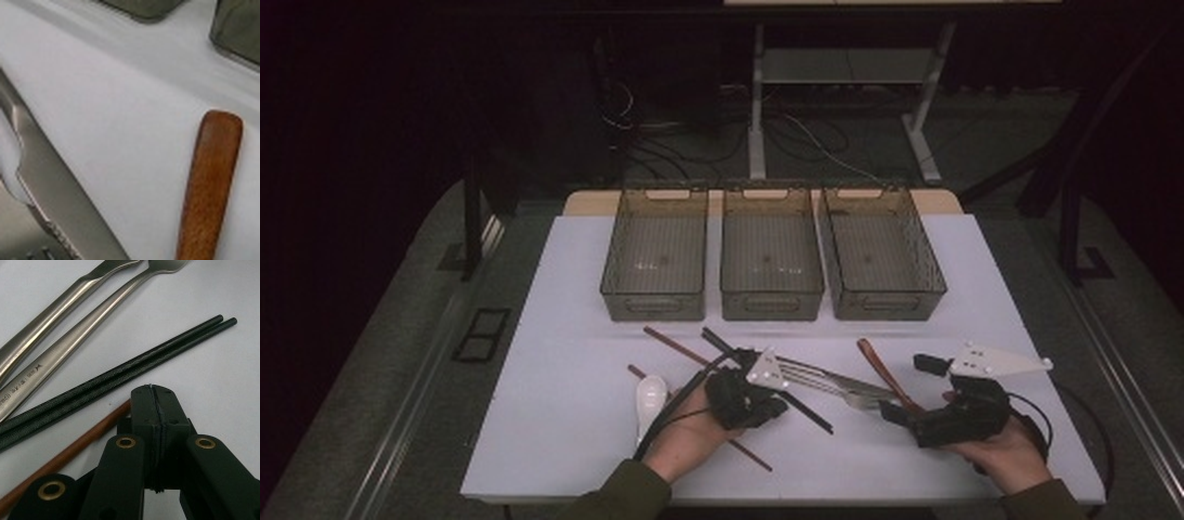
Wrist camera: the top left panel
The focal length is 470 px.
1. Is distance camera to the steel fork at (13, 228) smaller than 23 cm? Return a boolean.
True
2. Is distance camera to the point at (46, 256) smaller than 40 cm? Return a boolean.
True
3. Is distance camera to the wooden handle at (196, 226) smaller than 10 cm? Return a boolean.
False
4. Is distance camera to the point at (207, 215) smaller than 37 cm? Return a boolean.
True
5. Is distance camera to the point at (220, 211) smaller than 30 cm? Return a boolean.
True
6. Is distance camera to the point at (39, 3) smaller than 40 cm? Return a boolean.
True
